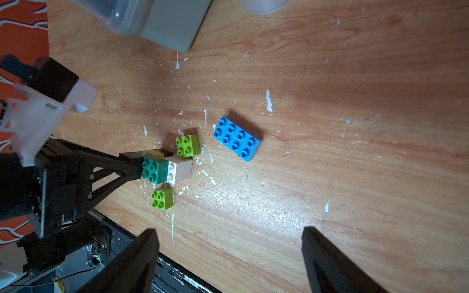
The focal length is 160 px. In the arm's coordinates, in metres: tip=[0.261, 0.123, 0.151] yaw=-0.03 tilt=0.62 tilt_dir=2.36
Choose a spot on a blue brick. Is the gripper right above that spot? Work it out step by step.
Blue brick: pixel (230, 134)
Spot straight below the gripper: (279, 178)
Error right in the picture ≈ -0.062 m
Error up in the picture ≈ 0.053 m
Picture right, in the arm's axes = (cos(yaw), sin(yaw)) = (cos(-0.03), sin(-0.03)) = (1.000, -0.030)
Picture up, in the arm's axes = (-sin(yaw), cos(yaw)) = (0.030, 1.000)
Move = error right * picture right + error up * picture up = -0.062 * (1.000, -0.030) + 0.053 * (0.030, 1.000) = (-0.060, 0.055) m
Goal = tip + move = (0.261, 0.123) + (-0.060, 0.055) = (0.201, 0.178) m
Distance to move = sqrt((-0.060)^2 + 0.055^2) = 0.081 m
Lined up (within 0.02 m)? 0.081 >= 0.02, so no
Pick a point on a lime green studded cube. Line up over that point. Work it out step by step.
Lime green studded cube: pixel (188, 144)
Spot straight below the gripper: (279, 178)
Error right in the picture ≈ -0.138 m
Error up in the picture ≈ 0.038 m
Picture right, in the arm's axes = (cos(yaw), sin(yaw)) = (cos(-0.03), sin(-0.03)) = (1.000, -0.030)
Picture up, in the arm's axes = (-sin(yaw), cos(yaw)) = (0.030, 1.000)
Move = error right * picture right + error up * picture up = -0.138 * (1.000, -0.030) + 0.038 * (0.030, 1.000) = (-0.137, 0.042) m
Goal = tip + move = (0.261, 0.123) + (-0.137, 0.042) = (0.124, 0.165) m
Distance to move = sqrt((-0.137)^2 + 0.042^2) = 0.143 m
Lined up to begin with (within 0.02 m)? 0.143 >= 0.02, so no
